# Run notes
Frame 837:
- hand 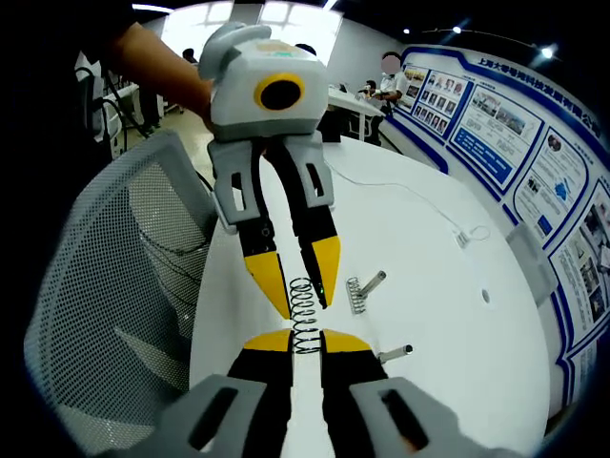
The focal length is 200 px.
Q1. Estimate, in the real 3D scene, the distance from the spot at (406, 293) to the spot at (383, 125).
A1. 15.3 feet.

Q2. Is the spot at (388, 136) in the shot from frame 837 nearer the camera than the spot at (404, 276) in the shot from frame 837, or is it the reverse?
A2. The spot at (404, 276) in the shot from frame 837.

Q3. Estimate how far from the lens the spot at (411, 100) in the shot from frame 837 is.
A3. 9.1 feet.

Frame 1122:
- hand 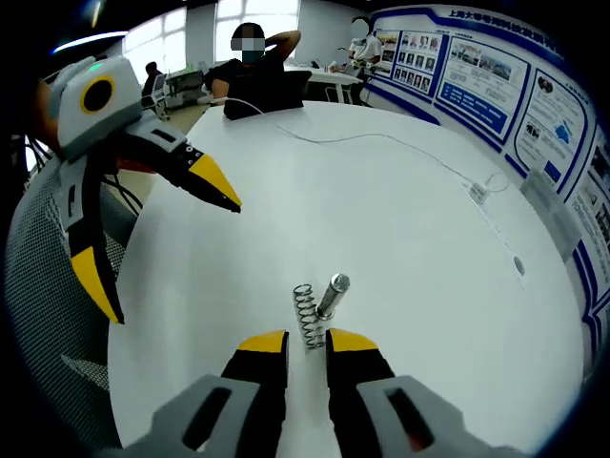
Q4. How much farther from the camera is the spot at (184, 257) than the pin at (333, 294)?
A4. 0.2 feet.

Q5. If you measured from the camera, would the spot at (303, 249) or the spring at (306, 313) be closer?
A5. The spring at (306, 313).

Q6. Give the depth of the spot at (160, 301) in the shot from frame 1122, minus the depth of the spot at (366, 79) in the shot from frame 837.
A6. -10.4 feet.

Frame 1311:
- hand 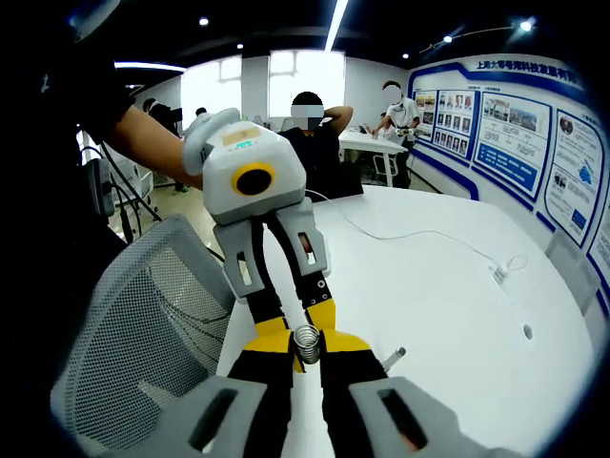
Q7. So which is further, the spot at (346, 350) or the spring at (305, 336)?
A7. The spring at (305, 336).

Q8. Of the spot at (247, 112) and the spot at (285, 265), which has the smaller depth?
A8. The spot at (285, 265).

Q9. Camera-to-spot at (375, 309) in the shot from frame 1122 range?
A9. 0.5 feet.

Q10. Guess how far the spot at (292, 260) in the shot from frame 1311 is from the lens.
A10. 0.5 feet.

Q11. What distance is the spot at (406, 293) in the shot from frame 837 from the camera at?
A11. 1.0 feet.

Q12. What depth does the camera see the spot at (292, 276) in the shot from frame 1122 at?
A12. 0.6 feet.

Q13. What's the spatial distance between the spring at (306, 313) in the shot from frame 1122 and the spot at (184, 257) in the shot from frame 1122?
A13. 0.4 feet.

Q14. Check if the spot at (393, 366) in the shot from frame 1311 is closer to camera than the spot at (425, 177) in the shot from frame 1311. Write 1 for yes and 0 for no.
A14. 1

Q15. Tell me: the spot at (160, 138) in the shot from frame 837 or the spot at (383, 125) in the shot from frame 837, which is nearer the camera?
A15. The spot at (160, 138) in the shot from frame 837.

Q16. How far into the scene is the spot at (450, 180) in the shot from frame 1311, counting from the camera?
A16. 8.3 feet.

